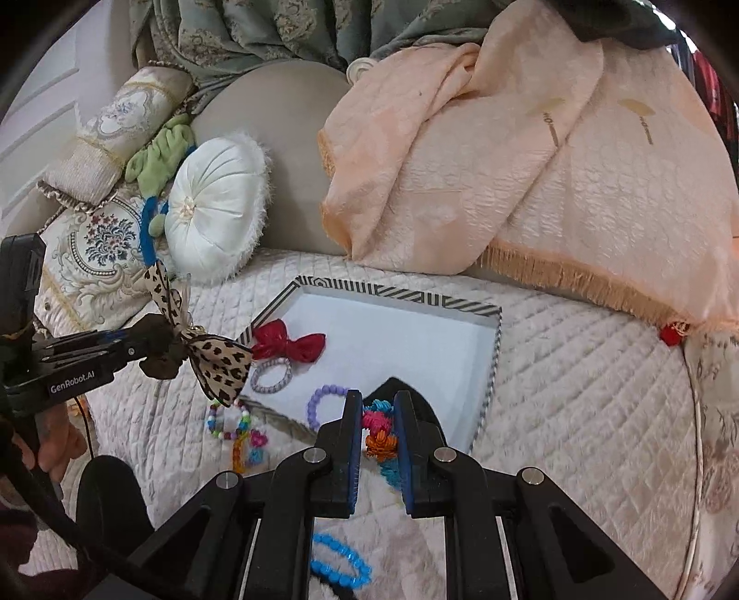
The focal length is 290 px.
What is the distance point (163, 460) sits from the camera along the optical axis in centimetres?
27.2

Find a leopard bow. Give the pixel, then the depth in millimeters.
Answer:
[217, 365], 184 millimeters

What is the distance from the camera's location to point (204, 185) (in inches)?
19.85

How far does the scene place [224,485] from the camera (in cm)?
6.2

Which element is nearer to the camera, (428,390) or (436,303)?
(428,390)

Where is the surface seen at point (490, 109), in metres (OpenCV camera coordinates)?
(0.181, -0.332, 0.310)

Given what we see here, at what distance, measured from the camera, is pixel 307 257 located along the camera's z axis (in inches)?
24.62

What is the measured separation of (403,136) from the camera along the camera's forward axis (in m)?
0.37

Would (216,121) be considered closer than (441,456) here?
No

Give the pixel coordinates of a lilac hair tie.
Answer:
(273, 376)

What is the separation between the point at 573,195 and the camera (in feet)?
0.92

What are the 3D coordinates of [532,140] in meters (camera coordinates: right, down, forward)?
(0.216, -0.252, 0.275)

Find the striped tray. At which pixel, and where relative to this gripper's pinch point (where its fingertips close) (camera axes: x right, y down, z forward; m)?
(393, 296), offset (0.030, -0.082, 0.278)

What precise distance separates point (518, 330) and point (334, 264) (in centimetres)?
37.4

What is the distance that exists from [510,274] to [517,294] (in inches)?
1.35

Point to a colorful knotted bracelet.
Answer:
[380, 439]

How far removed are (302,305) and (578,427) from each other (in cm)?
43.1

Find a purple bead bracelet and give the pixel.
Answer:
(324, 404)

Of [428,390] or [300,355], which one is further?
[300,355]

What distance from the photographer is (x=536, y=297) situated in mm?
393

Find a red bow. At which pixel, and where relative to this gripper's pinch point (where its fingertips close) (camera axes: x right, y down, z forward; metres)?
[289,344], offset (-0.110, -0.014, 0.237)

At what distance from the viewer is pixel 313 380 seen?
34.4cm

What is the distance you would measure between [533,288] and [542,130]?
0.822 feet
